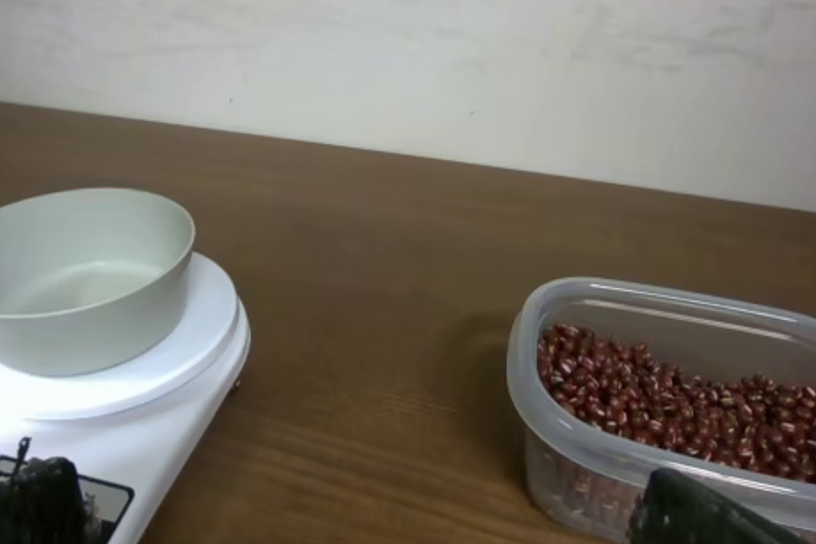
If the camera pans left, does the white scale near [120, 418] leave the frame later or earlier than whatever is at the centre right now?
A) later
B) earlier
A
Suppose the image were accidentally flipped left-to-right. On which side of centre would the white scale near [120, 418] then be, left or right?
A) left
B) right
B
